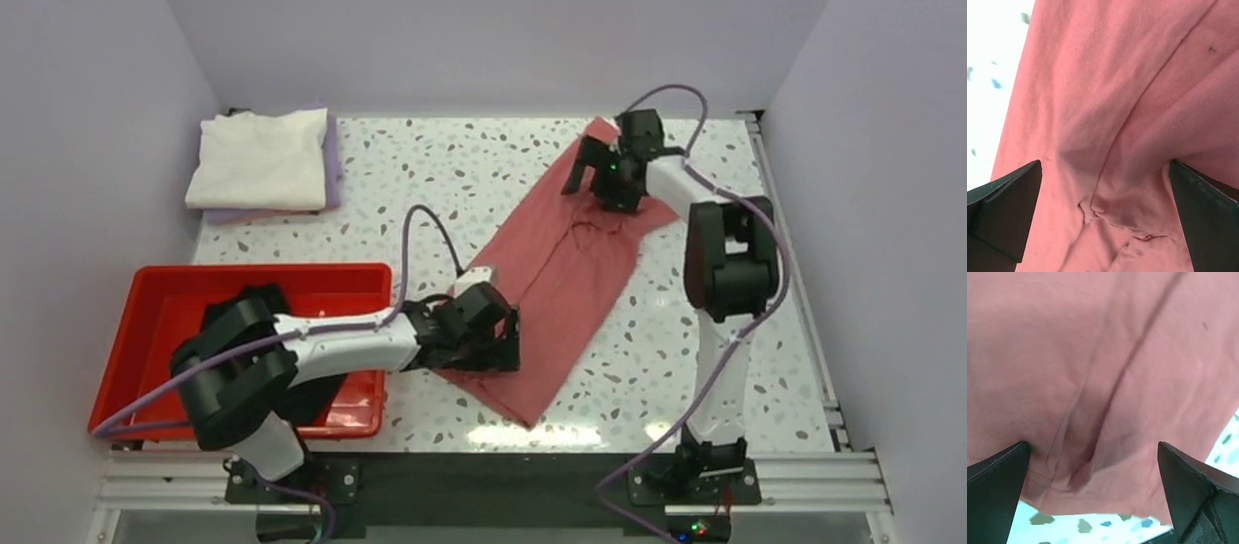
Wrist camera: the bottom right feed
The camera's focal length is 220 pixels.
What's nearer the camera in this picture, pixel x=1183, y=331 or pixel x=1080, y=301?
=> pixel x=1080, y=301
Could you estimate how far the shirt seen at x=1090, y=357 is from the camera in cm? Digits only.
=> 14.2
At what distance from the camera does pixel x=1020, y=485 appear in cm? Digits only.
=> 13.3
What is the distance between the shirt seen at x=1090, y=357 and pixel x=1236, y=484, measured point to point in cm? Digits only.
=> 10.4
